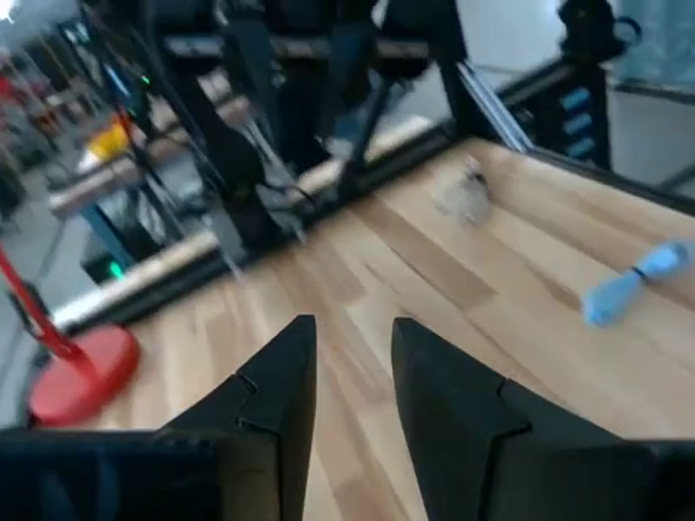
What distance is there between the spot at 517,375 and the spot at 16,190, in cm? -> Best guess: 593.5 centimeters.
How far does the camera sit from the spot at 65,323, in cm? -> Estimated at 72.1 centimeters.
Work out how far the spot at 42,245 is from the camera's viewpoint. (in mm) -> Looks like 4204 millimeters.
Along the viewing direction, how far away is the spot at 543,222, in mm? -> The spot at 543,222 sits about 531 millimeters away.
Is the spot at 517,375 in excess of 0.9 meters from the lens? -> no
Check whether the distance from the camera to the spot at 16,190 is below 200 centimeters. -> no
